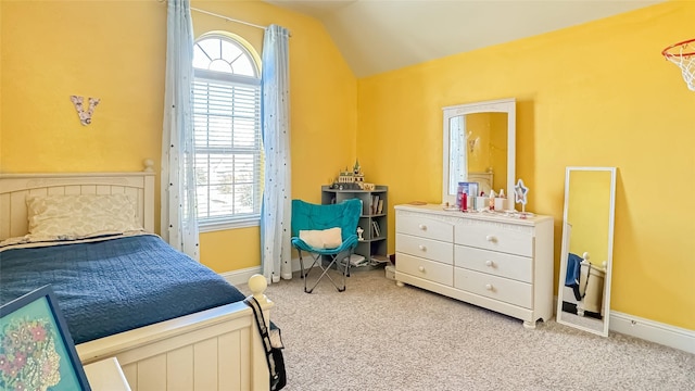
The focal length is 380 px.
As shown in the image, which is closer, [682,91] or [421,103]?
[682,91]

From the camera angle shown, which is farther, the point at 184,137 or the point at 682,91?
the point at 184,137

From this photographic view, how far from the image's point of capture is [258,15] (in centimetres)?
381

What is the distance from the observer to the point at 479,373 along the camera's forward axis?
7.15ft

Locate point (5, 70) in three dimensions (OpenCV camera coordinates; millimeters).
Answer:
(-2367, -869, 2615)

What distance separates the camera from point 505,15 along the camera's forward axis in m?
3.09

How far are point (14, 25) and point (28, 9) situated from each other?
6.1 inches

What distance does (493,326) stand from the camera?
9.23ft

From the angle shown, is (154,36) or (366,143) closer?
(154,36)

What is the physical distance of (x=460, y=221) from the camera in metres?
3.22

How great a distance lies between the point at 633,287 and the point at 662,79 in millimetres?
1432

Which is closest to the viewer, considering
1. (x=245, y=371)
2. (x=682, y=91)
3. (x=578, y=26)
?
(x=245, y=371)

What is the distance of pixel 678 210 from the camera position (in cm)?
248

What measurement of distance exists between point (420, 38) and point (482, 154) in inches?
51.8

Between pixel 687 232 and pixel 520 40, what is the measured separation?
1.89 metres

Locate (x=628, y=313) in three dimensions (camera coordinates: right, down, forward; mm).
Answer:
(2009, 843, 2701)

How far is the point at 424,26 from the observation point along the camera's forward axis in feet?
11.8

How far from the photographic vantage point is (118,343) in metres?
1.26

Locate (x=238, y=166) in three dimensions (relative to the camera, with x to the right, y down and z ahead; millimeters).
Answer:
(-1112, -293, 3844)

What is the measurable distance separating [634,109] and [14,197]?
4.35 meters

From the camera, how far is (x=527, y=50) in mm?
3180

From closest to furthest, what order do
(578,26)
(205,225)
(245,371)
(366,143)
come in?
(245,371)
(578,26)
(205,225)
(366,143)

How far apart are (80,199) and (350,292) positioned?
2282mm
